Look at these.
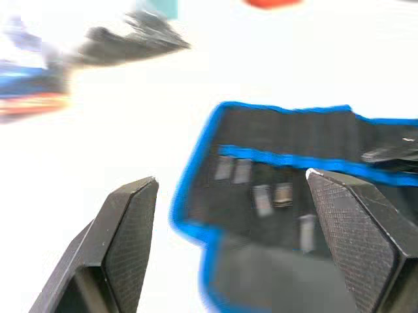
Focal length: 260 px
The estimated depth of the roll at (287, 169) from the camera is 21.7 cm.
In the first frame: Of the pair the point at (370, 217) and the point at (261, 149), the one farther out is the point at (261, 149).
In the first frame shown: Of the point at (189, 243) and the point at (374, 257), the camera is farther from the point at (189, 243).
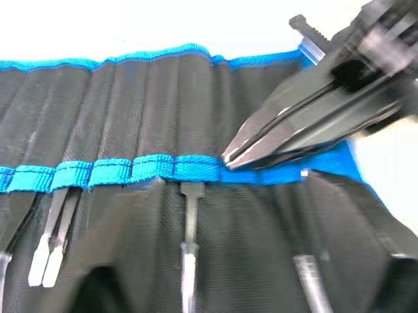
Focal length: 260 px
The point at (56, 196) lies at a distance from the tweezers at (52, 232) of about 1.6 cm.
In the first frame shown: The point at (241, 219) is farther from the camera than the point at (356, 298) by 11.9 cm.
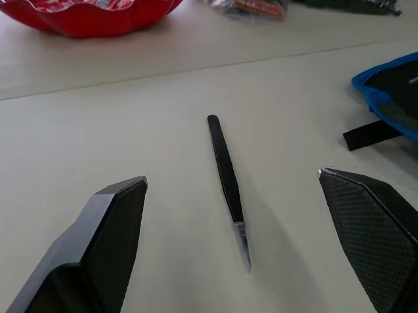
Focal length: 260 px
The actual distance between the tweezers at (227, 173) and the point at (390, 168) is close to 11.6 cm.
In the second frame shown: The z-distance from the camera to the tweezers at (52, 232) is 10.7 cm.
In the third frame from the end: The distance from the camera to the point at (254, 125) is 26.1 cm.
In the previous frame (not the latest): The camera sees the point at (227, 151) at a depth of 12.1 cm.
